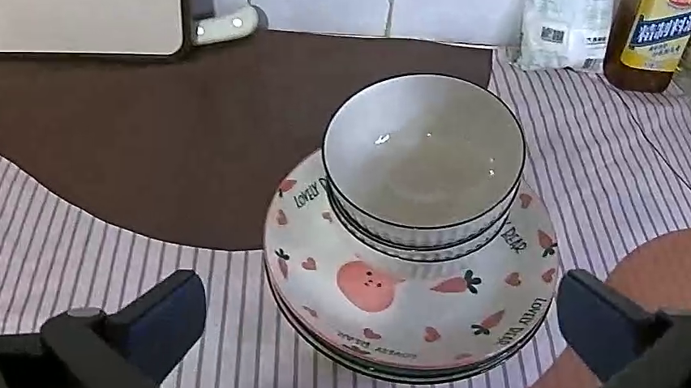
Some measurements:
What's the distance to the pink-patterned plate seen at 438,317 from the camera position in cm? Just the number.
38.1
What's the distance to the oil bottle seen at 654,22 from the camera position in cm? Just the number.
55.9
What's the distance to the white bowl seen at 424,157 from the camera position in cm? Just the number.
35.8
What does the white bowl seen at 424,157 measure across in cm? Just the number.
11.4
